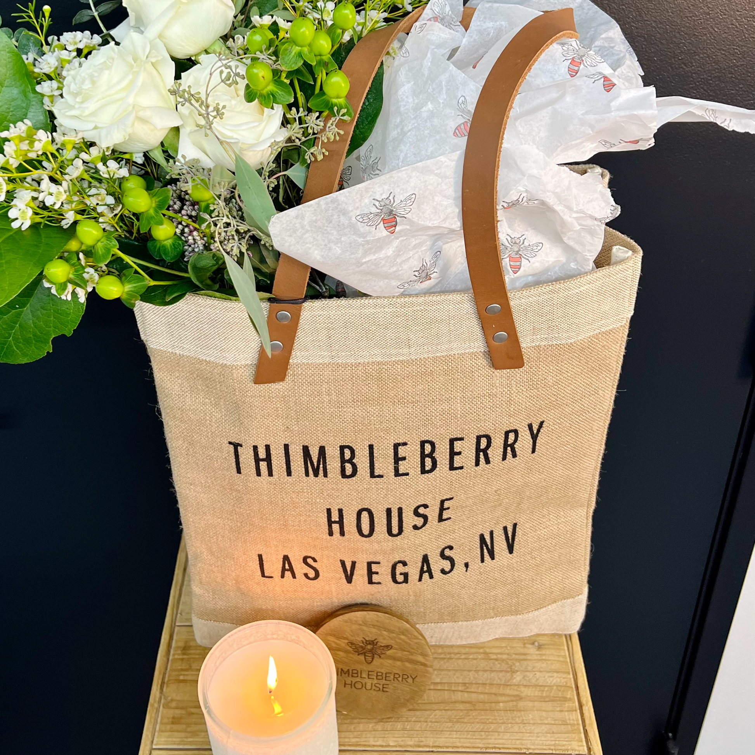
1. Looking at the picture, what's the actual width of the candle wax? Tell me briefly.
The candle wax has a width of 79 mm.
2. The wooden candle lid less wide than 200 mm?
yes
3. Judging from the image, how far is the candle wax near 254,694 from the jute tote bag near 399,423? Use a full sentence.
Measured point to point, the candle wax near 254,694 and the jute tote bag near 399,423 are 208 mm apart.
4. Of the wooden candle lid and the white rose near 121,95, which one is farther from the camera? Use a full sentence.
As for the white rose near 121,95 and the wooden candle lid, the farther away is the wooden candle lid.
